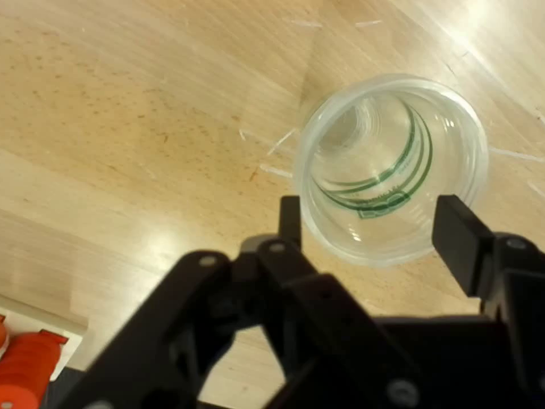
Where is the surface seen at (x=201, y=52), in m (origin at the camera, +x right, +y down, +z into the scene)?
(-0.047, -0.101, 0.283)

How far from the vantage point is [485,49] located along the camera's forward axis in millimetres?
296

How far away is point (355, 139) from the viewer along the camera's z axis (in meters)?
0.299

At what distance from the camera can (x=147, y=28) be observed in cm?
27.6

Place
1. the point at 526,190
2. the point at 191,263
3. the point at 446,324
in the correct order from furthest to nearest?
the point at 526,190
the point at 191,263
the point at 446,324

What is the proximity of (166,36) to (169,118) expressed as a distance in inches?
2.08

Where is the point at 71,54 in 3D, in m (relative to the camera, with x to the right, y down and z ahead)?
(-0.128, -0.096, 0.279)

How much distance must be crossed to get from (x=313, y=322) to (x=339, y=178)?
0.743 ft

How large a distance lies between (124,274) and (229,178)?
11.3cm

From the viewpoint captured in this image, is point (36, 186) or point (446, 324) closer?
point (446, 324)

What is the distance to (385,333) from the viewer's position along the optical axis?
0.256ft

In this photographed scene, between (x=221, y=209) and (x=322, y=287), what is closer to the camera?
(x=322, y=287)

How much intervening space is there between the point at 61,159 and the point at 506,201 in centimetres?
34.8

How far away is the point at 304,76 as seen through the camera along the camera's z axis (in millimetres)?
293

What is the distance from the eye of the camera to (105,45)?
0.913ft

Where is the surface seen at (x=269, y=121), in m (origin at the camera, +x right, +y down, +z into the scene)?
(-0.002, -0.060, 0.302)

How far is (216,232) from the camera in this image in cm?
32.9

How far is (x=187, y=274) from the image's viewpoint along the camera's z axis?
0.358ft

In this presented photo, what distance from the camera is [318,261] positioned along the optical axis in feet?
1.137

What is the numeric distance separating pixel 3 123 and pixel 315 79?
211 mm

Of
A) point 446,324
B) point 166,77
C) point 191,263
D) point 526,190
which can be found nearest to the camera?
point 446,324

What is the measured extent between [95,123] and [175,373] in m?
0.254

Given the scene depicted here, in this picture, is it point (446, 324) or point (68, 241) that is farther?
point (68, 241)
